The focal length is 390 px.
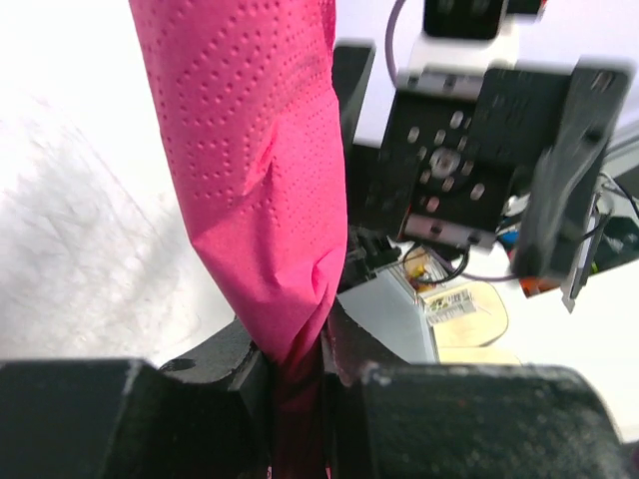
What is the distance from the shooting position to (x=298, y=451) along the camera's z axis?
95 mm

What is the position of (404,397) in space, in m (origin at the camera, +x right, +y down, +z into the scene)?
(0.007, 0.013, 0.032)

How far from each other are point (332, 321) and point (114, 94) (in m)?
0.414

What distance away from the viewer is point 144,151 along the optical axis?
1.337 ft

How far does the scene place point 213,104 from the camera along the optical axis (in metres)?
0.066

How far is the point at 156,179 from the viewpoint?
0.404 metres

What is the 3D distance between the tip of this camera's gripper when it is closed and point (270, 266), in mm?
66

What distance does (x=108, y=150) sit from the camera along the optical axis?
36.7 centimetres

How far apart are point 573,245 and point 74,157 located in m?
0.366

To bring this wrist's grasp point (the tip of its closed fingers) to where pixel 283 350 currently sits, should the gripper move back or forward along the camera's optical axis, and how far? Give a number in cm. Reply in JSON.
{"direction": "back", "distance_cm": 6.1}

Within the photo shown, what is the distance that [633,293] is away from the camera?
7.204 ft

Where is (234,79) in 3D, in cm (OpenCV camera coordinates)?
(-1.4, -2.7, 6.5)

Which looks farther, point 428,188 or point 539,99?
point 428,188

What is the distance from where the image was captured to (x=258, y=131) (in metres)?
0.072

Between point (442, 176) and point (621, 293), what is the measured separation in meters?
2.640

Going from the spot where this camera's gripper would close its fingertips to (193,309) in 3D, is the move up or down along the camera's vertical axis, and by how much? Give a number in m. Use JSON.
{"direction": "down", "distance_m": 0.045}

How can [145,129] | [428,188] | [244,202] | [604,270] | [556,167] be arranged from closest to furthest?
[244,202] → [556,167] → [428,188] → [145,129] → [604,270]

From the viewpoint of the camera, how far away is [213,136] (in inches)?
2.71

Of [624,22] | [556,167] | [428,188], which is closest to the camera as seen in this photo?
[556,167]

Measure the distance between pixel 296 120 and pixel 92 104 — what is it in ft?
1.252

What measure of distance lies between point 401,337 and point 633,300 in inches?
83.97

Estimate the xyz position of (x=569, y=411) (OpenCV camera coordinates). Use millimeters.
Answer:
(21, 14, 32)

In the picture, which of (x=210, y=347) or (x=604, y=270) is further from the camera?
(x=604, y=270)

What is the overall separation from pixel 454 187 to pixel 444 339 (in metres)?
2.401

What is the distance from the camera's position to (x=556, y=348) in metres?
2.260

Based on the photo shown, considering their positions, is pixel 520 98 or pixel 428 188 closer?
pixel 520 98

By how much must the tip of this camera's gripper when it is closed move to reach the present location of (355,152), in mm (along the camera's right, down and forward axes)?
(27, -69, 73)
